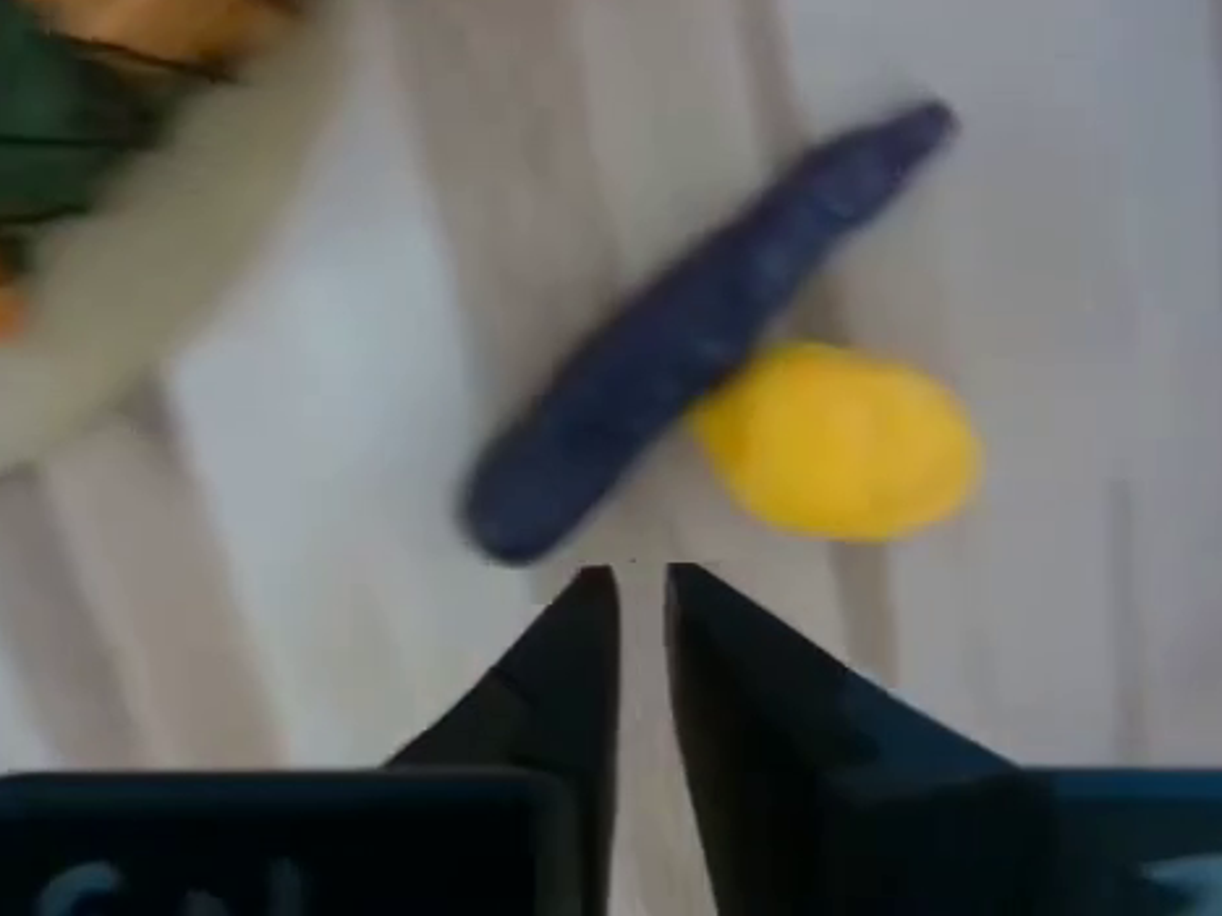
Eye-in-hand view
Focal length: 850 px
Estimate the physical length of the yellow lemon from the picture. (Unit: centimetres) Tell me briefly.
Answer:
The real-world length of the yellow lemon comes to approximately 7.3 cm.
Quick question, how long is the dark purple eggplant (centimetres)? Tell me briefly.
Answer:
The real-world length of the dark purple eggplant comes to approximately 16.2 cm.
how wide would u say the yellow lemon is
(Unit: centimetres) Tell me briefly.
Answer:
A grasp on the yellow lemon requires a jaw opening of about 4.6 cm.
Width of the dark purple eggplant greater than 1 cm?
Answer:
yes
